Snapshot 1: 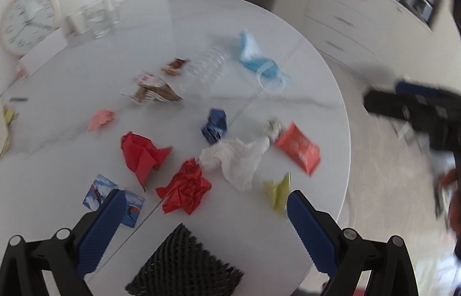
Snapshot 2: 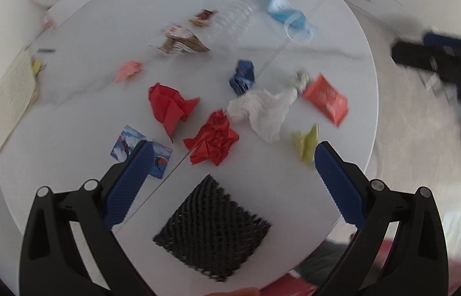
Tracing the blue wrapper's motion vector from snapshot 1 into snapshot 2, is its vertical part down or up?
Up.
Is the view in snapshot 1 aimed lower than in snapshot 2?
No.
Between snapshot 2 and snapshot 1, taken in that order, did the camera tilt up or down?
Up.
